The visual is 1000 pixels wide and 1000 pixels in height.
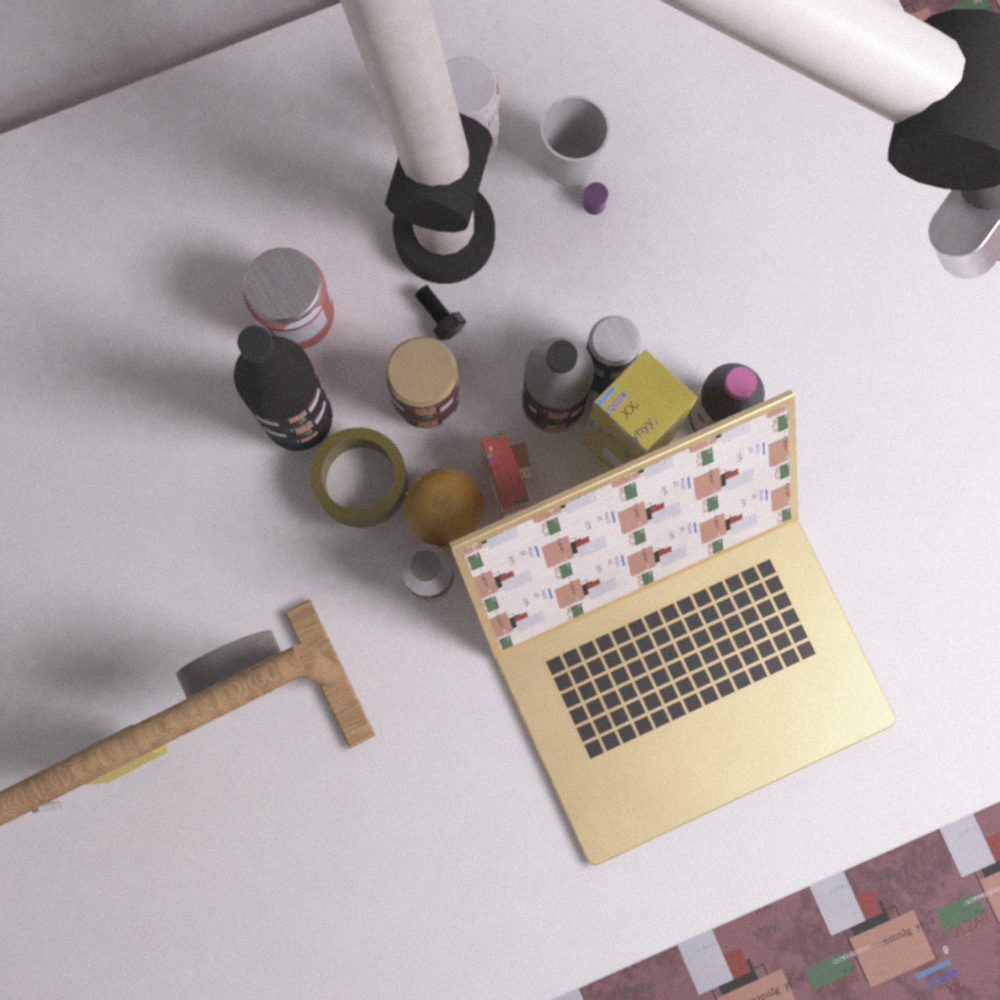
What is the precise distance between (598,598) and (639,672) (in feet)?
0.30

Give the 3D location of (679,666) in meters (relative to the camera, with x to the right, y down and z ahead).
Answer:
(0.189, 0.175, 1.540)

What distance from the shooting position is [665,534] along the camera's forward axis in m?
1.49

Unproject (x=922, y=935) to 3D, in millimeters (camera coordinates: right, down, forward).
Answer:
(608, 626, 2107)

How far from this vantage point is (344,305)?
1616 mm

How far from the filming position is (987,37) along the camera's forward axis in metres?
0.98

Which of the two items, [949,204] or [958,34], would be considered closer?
[958,34]

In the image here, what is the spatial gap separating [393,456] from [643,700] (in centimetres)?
36.6

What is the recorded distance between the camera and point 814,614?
1551 mm

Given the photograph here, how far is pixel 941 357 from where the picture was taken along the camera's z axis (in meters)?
1.61

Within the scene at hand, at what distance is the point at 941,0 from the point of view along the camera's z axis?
2.35m

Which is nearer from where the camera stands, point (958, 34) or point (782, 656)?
point (958, 34)

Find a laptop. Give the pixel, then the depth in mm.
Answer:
(672, 632), 1546 mm

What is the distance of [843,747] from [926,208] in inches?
23.87

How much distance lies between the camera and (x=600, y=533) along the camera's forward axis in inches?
56.66

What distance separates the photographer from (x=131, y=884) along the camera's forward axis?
151.2 cm

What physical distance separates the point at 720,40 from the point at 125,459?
0.82 metres

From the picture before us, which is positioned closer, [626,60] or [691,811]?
[691,811]

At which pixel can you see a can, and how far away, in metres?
(423, 382), 1.489 metres
